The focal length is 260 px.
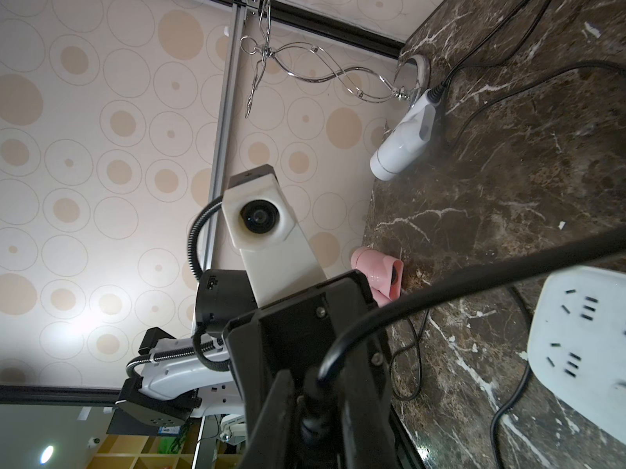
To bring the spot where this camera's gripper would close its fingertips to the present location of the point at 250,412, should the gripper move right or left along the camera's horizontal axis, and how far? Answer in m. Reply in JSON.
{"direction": "left", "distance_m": 0.028}

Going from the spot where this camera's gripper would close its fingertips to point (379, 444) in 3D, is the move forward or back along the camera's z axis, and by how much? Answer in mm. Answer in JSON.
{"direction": "back", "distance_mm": 39}

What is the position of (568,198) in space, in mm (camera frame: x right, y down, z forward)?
(237, -31, 239)

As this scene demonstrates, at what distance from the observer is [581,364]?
0.19 m

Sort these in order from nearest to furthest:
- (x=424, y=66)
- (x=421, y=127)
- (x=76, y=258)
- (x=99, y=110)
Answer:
(x=421, y=127)
(x=424, y=66)
(x=99, y=110)
(x=76, y=258)

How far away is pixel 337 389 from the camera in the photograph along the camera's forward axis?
7.5cm

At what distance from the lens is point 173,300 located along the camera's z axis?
75.9cm

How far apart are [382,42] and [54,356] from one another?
1.20 m

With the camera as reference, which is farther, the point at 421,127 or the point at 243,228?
the point at 421,127

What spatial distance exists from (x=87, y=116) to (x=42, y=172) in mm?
171

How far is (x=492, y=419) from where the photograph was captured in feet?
0.92

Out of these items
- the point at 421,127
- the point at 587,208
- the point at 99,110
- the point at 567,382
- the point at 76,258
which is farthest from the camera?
the point at 76,258

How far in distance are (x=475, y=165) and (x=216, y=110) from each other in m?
0.61

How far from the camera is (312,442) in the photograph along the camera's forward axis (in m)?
0.06

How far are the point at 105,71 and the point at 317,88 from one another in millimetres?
515

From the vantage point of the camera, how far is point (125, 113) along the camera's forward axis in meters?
0.66

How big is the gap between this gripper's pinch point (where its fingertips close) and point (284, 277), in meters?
0.09

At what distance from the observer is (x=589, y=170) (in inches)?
8.88

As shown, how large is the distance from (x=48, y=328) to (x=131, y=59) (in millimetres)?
690

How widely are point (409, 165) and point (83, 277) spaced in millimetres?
857

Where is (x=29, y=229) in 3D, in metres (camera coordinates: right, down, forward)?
(-0.710, -0.011, 0.671)

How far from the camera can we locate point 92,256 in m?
0.70

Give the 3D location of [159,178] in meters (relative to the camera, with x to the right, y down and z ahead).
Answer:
(-0.402, -0.137, 0.695)

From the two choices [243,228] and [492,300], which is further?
[492,300]

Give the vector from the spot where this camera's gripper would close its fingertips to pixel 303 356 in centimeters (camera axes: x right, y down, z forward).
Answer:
(-0.8, 2.1, 7.1)

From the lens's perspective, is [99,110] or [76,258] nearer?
[99,110]

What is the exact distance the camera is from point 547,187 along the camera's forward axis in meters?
0.26
